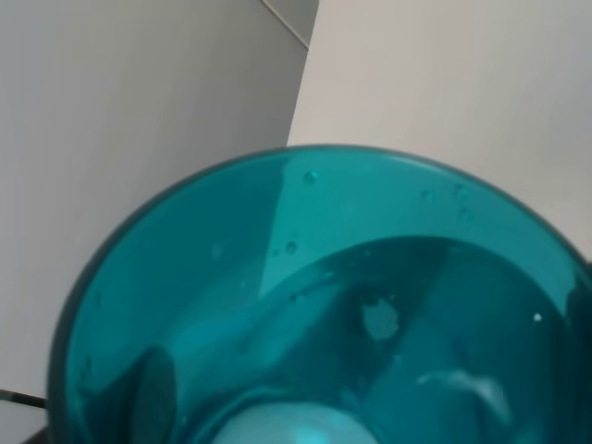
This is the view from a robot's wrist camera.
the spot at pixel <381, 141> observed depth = 34.3 cm.
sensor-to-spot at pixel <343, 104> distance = 37.3 cm.
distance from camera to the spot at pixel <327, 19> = 40.8 cm.
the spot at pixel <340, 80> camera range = 38.2 cm.
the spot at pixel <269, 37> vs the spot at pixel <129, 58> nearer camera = The spot at pixel <129, 58>.
